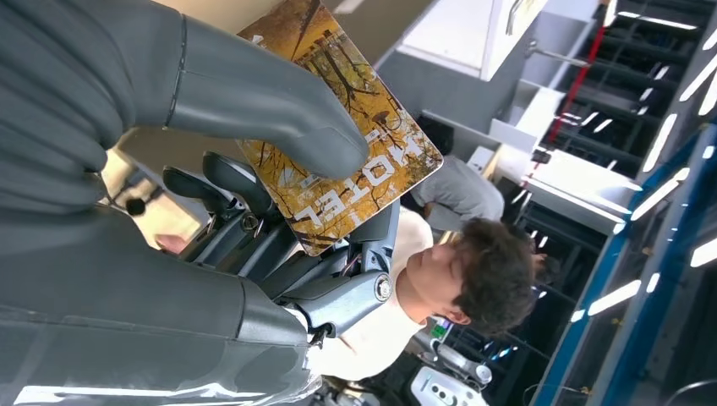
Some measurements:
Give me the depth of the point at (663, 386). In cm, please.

327.5 centimetres, roughly.

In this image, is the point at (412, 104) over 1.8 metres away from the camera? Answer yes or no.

Yes.

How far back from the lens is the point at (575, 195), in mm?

Roughly 5764 millimetres from the viewpoint.

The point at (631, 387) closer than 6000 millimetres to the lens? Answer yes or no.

Yes.

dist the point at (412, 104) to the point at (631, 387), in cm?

It comes to 351.5 centimetres.

